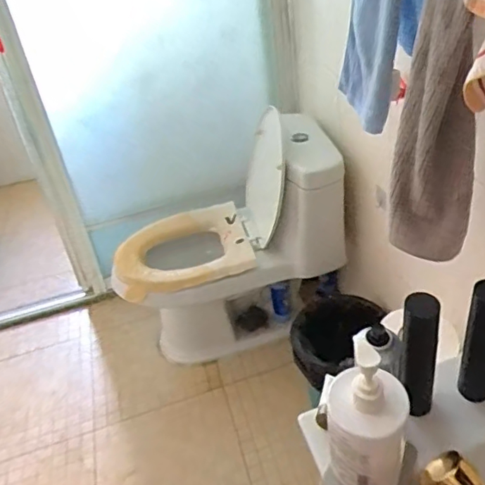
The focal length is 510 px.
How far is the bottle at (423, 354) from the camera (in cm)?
62.3
